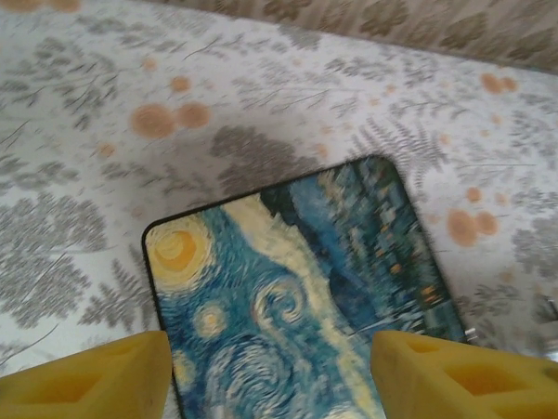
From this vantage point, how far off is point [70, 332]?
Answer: That's 27.3 cm.
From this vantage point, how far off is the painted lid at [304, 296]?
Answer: That's 23.0 cm.
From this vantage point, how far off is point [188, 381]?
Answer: That's 21.0 cm.
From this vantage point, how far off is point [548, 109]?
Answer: That's 57.6 cm.
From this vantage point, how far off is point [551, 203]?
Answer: That's 49.7 cm.
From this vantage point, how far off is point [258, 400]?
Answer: That's 21.0 cm.
